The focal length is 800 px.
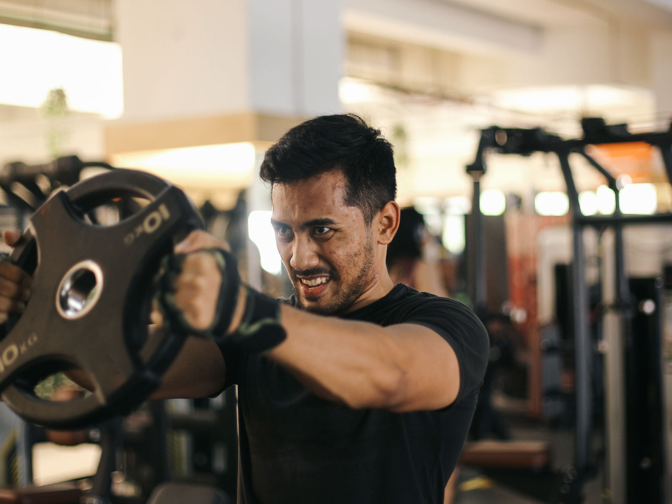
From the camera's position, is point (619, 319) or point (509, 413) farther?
point (509, 413)

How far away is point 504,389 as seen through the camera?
6845 millimetres

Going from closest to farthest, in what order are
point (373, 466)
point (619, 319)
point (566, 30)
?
point (373, 466)
point (619, 319)
point (566, 30)

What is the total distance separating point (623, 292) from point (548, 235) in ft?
8.72

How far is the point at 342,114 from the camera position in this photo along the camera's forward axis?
3.86 feet

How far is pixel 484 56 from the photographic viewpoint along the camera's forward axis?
9.58 meters

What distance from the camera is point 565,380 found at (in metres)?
6.93

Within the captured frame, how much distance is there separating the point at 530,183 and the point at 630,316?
804cm

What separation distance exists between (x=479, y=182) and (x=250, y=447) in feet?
9.96

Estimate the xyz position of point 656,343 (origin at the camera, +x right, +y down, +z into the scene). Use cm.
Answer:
(147, 42, 366)

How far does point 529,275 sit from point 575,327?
380 cm

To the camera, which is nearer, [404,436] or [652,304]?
[404,436]

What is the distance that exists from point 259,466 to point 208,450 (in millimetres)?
3313

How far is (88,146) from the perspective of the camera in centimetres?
816

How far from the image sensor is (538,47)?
358 inches

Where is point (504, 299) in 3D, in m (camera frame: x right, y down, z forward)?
(1.51, 0.43, 7.13)

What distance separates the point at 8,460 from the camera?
3547 mm

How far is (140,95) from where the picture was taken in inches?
159

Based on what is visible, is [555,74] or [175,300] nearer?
[175,300]

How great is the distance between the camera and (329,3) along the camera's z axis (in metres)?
4.00

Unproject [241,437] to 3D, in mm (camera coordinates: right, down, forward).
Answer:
(-142, 278, 1197)

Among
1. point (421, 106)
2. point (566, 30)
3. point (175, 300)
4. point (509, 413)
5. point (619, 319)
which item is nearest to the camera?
point (175, 300)

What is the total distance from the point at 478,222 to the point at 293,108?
1.06m
